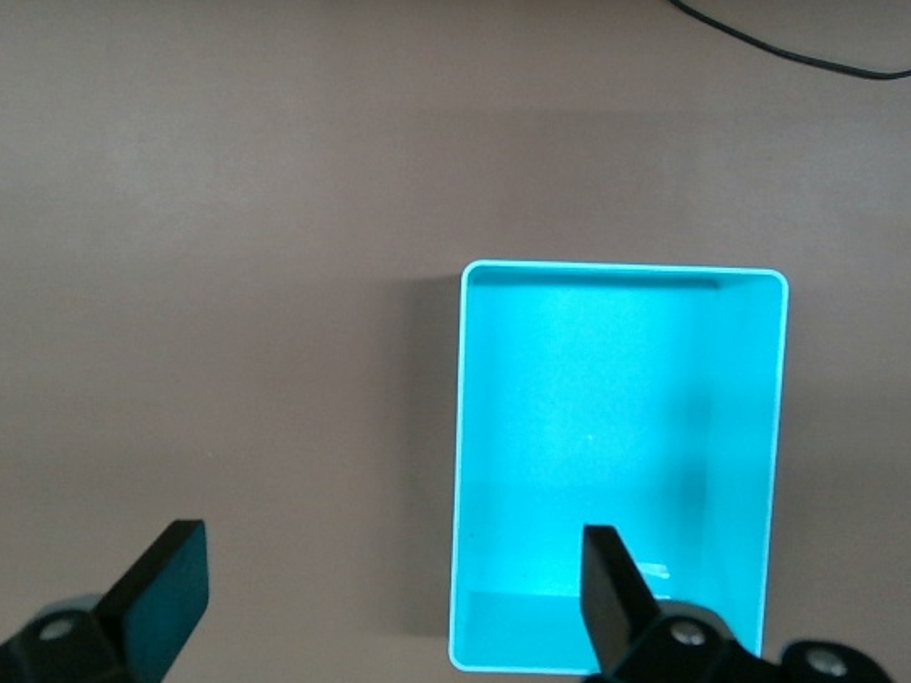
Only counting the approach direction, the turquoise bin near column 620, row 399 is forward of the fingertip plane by 0.407m.
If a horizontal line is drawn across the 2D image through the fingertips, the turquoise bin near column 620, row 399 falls above it.
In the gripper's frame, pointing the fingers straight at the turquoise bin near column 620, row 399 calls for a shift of 0.176m to the right and 0.075m down.
